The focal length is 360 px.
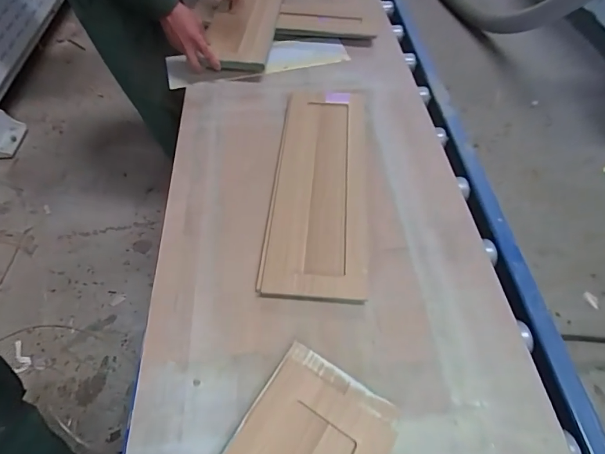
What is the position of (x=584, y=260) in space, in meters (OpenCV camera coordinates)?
(1.061, 0.126, 1.368)

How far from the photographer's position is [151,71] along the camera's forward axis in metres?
1.129

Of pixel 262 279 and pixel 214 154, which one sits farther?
pixel 214 154

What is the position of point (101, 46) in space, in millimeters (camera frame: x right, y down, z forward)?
(-628, -563, 1135)

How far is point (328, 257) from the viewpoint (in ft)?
2.093

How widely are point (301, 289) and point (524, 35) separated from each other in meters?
2.236

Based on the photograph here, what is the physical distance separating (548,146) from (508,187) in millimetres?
375

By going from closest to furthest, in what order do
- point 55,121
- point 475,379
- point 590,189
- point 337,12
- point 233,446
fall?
point 233,446, point 475,379, point 337,12, point 590,189, point 55,121

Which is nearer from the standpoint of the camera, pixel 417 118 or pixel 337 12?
pixel 417 118

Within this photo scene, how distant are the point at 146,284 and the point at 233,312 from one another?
0.828m

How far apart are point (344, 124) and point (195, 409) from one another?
64.7 centimetres

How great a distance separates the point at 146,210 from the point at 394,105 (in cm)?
107.7

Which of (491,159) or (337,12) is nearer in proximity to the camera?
(337,12)

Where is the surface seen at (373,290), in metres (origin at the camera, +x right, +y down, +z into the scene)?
(0.121, 0.108, 0.617)

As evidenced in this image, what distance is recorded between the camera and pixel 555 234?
145.6 centimetres

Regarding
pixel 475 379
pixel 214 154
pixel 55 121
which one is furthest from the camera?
pixel 55 121

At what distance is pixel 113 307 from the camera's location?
1.242 meters

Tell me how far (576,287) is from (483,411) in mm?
1075

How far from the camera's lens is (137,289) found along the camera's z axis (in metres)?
1.282

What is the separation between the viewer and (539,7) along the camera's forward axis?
1.852 m

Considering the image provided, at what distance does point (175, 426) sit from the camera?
512 mm

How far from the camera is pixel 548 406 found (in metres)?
0.530

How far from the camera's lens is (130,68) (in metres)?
1.151
